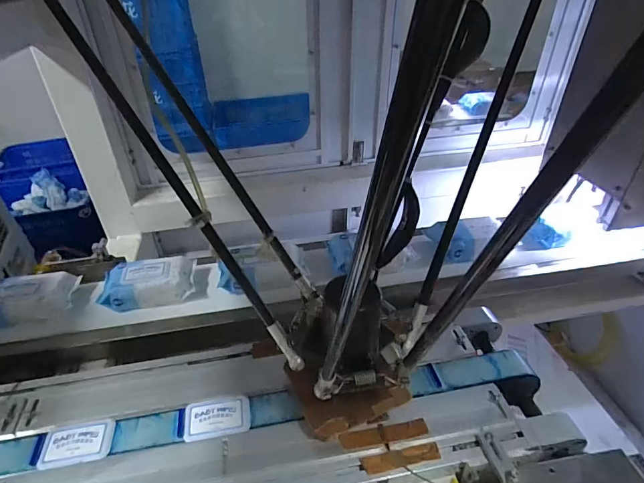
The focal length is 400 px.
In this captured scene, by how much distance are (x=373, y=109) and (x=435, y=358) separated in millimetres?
725

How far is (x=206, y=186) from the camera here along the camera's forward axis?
1.063m

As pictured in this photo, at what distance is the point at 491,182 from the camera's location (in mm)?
1351

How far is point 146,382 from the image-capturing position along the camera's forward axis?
64.2 centimetres

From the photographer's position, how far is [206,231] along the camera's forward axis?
0.508 meters

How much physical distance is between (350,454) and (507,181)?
1.100 metres

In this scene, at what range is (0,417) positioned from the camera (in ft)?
1.883

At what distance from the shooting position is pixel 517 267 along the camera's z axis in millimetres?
915

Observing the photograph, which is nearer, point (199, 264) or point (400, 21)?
point (199, 264)

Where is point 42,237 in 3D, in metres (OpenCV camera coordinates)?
(-1.169, -0.019, 1.622)

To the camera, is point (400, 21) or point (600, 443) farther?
point (600, 443)

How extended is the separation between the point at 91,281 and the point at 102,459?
1.403ft

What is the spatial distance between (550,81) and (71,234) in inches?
75.99

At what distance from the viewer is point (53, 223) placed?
5.625 ft

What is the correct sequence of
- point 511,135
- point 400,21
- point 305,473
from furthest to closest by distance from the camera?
point 511,135 → point 400,21 → point 305,473

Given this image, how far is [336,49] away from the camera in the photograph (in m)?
1.019

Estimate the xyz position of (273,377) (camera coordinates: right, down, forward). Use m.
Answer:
(-0.083, 0.232, 0.681)

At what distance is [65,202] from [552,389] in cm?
233.6

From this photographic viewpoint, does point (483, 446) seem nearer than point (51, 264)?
Yes

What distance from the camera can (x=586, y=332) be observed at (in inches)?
49.92

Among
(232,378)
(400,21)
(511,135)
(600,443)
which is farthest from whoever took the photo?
(511,135)

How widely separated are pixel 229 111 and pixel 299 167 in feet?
4.733

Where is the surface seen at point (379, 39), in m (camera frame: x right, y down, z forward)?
(0.142, -0.507, 1.009)
